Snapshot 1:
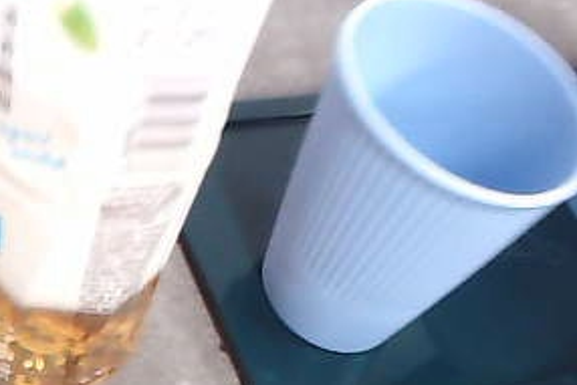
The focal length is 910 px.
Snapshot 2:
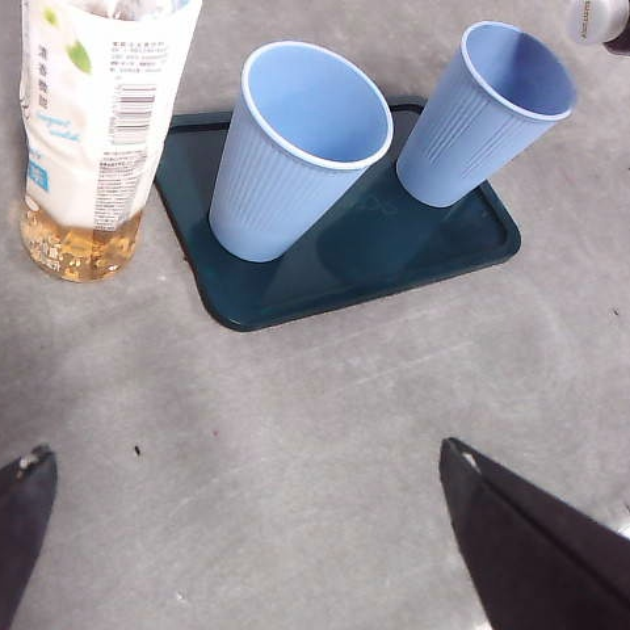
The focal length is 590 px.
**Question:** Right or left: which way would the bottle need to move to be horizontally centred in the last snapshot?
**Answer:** Left.

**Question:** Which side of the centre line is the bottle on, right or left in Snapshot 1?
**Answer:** Left.

